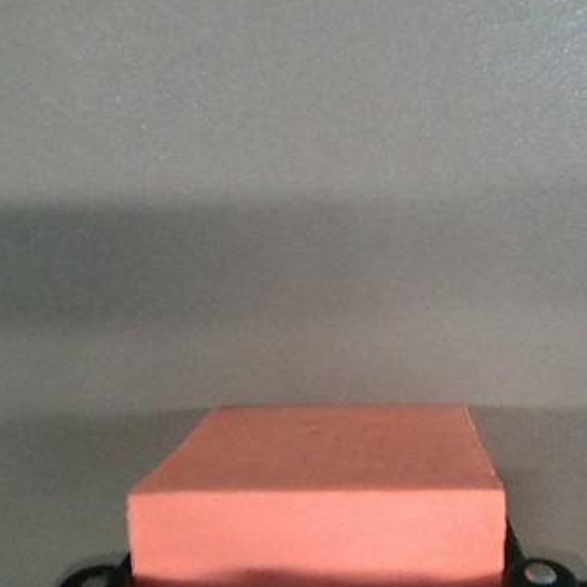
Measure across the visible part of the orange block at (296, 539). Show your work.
Physical span: about 6.0 cm
Endpoints: (130, 539), (503, 539)
Span in pixels = 503 - 130 = 373 px
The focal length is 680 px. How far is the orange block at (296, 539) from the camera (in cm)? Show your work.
Depth = focal length * physical span / span in pixels = 680 * 6.0 / 373 = 10.9 cm
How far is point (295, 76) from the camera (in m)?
0.154
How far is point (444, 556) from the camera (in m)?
0.108
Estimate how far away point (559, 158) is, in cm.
15.4
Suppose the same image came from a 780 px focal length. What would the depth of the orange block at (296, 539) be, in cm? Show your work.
Depth = focal length * physical span / span in pixels = 780 * 6.0 / 373 = 12.5 cm
